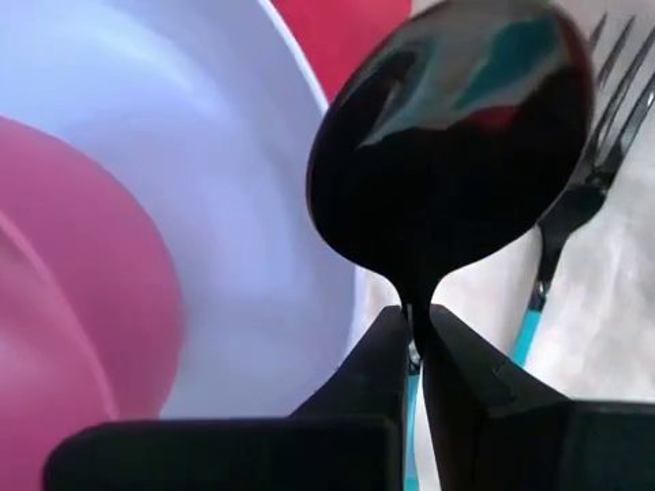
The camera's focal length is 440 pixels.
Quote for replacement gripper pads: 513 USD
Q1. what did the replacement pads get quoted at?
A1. The replacement gripper pads were quoted at 513 USD.

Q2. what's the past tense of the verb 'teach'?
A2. The past tense of 'teach' is 'taught'.

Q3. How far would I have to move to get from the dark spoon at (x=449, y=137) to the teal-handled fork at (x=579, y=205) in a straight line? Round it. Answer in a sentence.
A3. The segment joining the dark spoon at (x=449, y=137) and the teal-handled fork at (x=579, y=205) has a length of 0.08 metres.

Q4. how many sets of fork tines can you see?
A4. There is one set of fork tines.

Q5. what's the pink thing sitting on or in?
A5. the white dish

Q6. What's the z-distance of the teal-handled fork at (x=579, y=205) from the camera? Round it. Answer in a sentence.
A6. From the viewpoint of this photo, the teal-handled fork at (x=579, y=205) is 0.14 metres away.

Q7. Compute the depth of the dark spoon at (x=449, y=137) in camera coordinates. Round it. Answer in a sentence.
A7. The dark spoon at (x=449, y=137) lies at roughly 0.09 metres from the camera.

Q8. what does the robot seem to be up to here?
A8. It looks like it's setting or clearing a table.

